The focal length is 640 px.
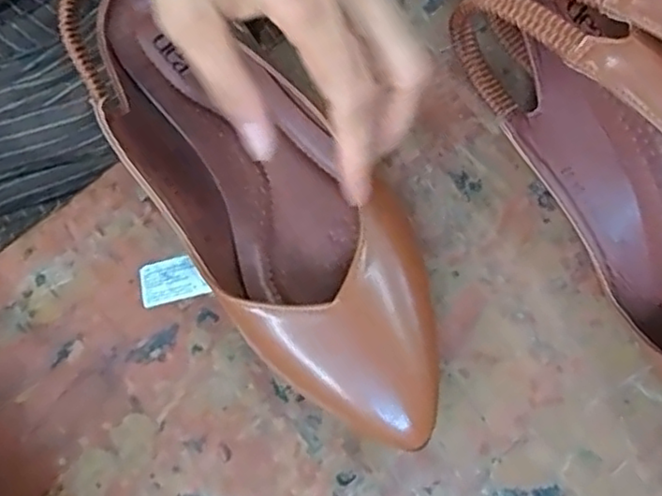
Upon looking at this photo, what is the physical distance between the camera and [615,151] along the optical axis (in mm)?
276

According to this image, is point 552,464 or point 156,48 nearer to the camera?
point 552,464

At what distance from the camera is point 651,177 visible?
0.871 ft

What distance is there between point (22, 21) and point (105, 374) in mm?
174

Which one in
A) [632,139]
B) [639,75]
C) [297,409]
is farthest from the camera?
[297,409]

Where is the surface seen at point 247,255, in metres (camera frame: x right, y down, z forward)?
(-0.038, 0.002, 0.310)

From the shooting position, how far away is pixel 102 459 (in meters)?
0.313

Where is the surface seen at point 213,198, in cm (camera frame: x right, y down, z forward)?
(-5.5, -2.4, 31.4)

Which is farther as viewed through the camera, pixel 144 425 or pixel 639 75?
pixel 144 425

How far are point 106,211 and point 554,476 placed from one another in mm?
244

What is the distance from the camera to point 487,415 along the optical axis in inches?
11.41

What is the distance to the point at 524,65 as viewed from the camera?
0.983 ft

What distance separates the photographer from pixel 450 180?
31.5 centimetres

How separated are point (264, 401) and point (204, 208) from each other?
0.092 metres

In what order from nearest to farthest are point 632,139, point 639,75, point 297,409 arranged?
1. point 639,75
2. point 632,139
3. point 297,409

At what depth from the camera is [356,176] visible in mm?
234

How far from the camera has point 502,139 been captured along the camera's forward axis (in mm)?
316

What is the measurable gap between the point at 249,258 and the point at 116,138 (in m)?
0.079

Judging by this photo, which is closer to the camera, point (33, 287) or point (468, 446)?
point (468, 446)

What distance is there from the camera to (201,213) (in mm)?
305

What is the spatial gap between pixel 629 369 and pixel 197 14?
0.768 feet

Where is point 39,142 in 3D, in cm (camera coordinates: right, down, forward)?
(-16.4, -6.2, 38.5)

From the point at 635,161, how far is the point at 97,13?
10.32 inches
